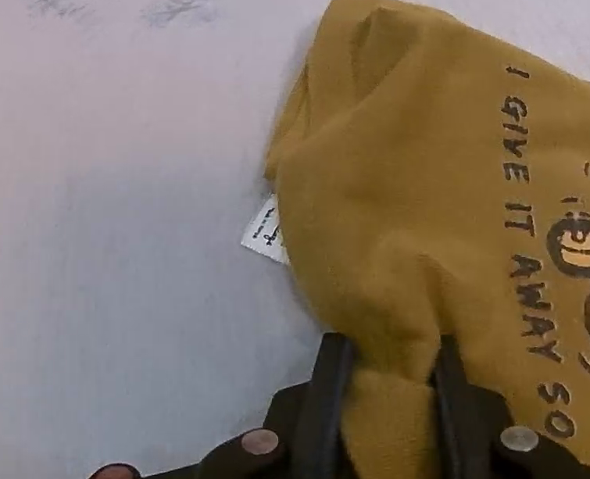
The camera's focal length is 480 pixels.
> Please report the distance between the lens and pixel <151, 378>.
Around 0.126 m
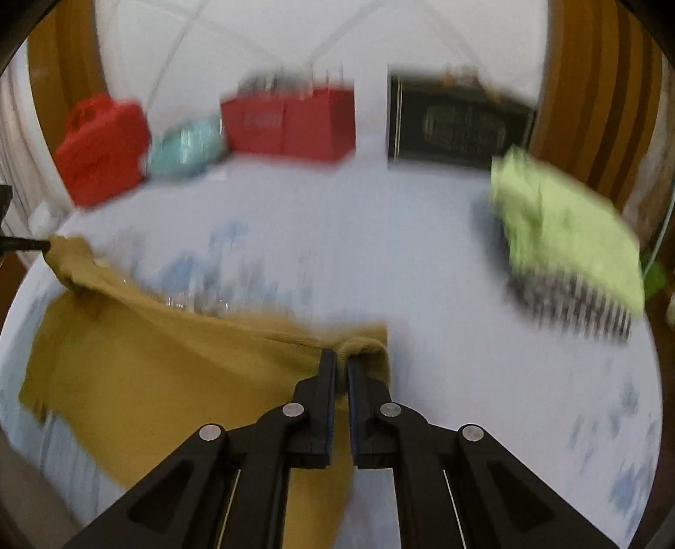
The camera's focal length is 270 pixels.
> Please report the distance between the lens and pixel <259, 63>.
Around 0.584 m
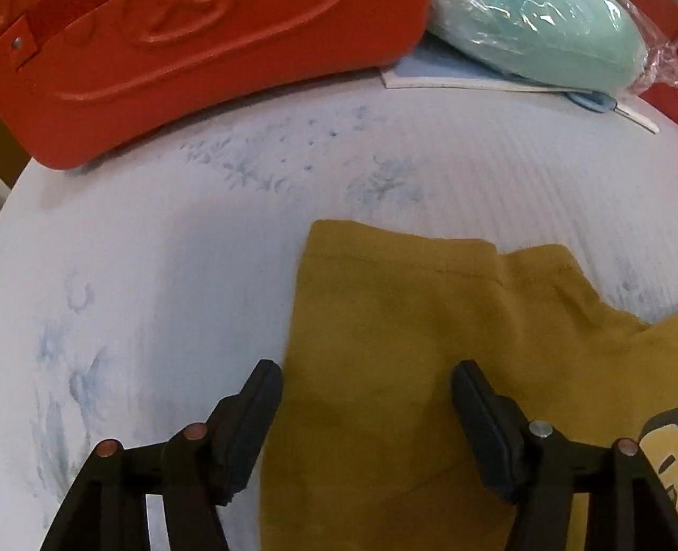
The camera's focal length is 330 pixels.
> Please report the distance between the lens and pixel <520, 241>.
Around 0.150 m
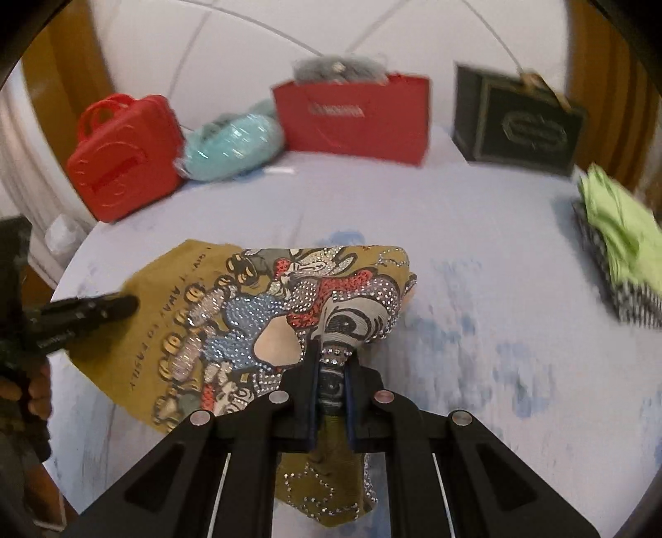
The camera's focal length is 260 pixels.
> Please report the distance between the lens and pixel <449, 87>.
Around 0.508 m
